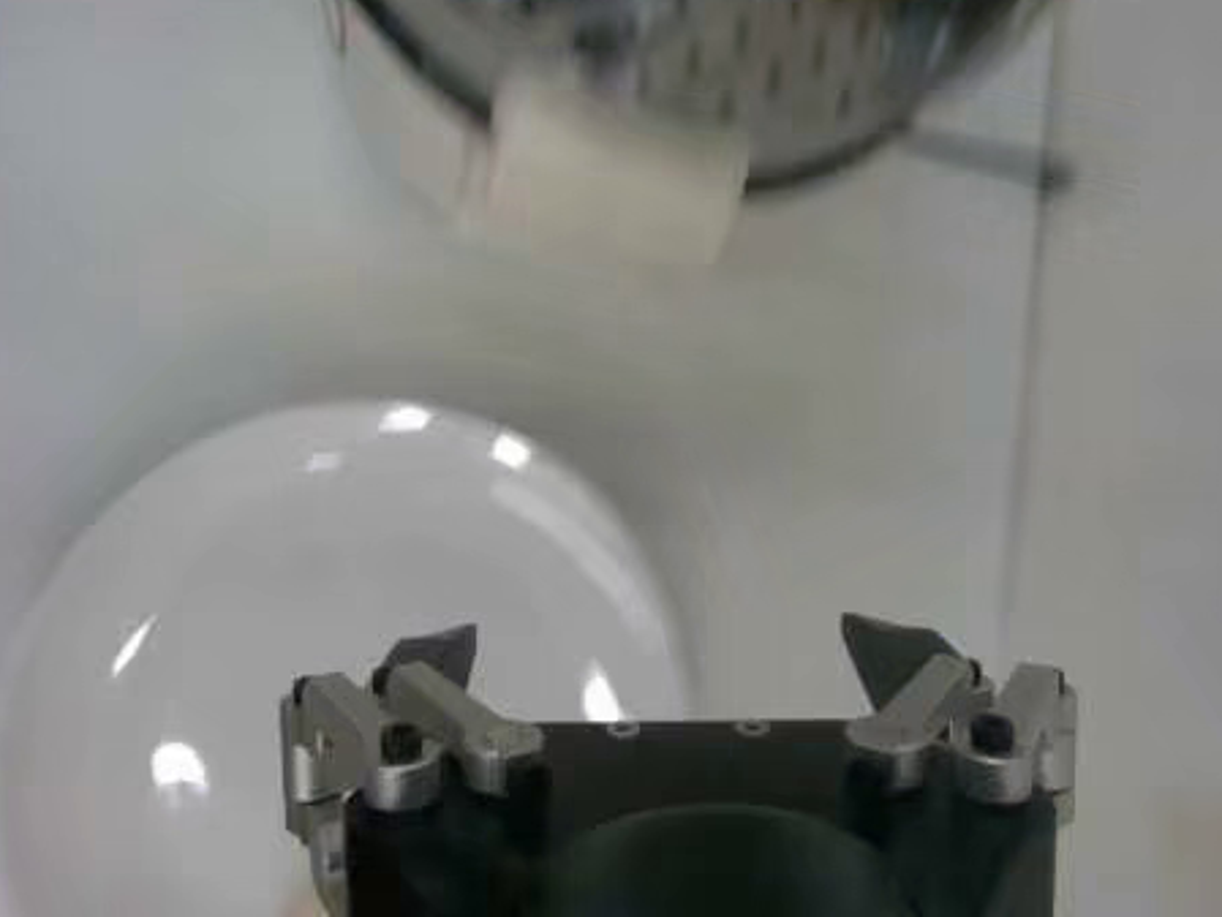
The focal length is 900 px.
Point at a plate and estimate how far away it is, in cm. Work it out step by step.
Location: (240, 624)
Edge pixels: (7, 799), (599, 498)
Size in the image = √((599 - 7)² + (799 - 498)²) = 664 px
Real size ≈ 29.3 cm
Depth = focal length · real size / size in the image = 900 · 29.3 / 664 = 39.7 cm
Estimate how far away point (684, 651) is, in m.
0.473
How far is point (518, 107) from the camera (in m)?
0.276
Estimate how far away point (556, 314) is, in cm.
47.6
